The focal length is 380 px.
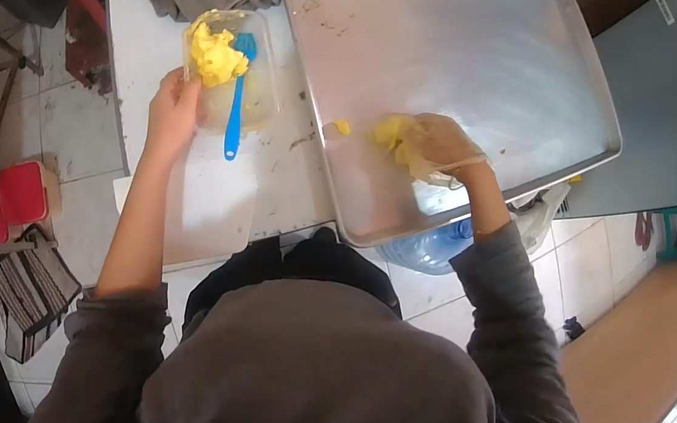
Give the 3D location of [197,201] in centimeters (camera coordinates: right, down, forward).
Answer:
(-17.6, -0.9, 44.9)

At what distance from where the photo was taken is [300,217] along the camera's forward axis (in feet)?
1.577

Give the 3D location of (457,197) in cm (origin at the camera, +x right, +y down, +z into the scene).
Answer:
(17.1, -1.5, 52.0)

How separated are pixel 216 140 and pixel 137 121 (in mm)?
115

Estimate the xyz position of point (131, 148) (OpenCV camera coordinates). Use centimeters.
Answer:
(-27.1, -7.6, 43.6)

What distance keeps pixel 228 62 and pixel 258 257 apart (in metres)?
0.875

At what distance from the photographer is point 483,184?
39.7cm

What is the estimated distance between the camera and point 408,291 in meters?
1.400

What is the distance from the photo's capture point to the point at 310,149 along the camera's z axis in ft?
1.586

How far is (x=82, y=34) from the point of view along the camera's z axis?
0.974m

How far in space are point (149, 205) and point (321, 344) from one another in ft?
0.726

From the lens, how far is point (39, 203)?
962 mm

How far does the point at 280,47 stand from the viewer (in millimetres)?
481

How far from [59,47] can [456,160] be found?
152.9cm

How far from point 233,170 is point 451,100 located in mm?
352

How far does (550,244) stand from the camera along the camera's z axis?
1508 millimetres

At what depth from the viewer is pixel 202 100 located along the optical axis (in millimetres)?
435
